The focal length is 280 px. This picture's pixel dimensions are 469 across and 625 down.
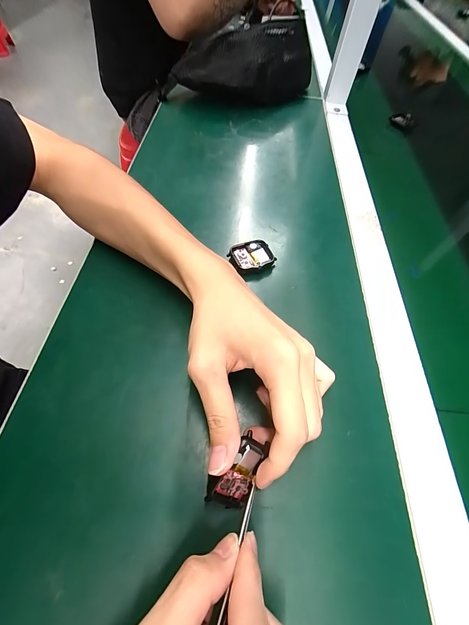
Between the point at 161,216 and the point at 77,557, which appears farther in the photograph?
the point at 161,216

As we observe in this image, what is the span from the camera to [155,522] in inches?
7.25

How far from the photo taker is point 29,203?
1.449 meters

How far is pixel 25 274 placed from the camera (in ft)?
3.935

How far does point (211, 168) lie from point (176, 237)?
8.21 inches

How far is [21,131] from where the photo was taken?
279mm

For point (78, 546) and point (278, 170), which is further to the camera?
point (278, 170)

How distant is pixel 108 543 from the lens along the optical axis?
17.7cm

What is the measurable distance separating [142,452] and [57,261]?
130.2cm

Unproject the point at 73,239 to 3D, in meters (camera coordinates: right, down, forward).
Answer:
(-0.763, -0.344, 1.321)

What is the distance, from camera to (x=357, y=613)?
163 mm

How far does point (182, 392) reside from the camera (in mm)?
224

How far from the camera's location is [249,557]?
149 mm

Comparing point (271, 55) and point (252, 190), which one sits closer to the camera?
point (252, 190)

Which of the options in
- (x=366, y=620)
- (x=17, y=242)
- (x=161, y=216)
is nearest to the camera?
(x=366, y=620)

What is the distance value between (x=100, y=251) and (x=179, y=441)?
0.218 metres

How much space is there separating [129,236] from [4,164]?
0.126 meters

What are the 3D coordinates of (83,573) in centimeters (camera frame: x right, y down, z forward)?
(-9.3, 16.1, 16.9)

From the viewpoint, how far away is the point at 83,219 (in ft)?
0.959

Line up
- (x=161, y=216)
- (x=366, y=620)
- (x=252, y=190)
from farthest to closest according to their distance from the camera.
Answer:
(x=252, y=190)
(x=161, y=216)
(x=366, y=620)

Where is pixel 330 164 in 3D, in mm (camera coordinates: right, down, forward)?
(153, -234, 441)

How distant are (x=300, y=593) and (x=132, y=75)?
114.3 cm

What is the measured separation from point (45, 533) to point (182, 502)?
0.087 meters
